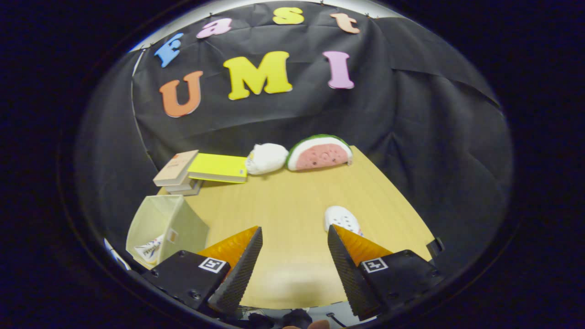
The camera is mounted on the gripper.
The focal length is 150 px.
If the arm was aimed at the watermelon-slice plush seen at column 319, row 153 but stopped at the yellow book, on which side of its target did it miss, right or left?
left
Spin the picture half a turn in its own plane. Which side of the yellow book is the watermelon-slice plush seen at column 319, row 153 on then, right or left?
left
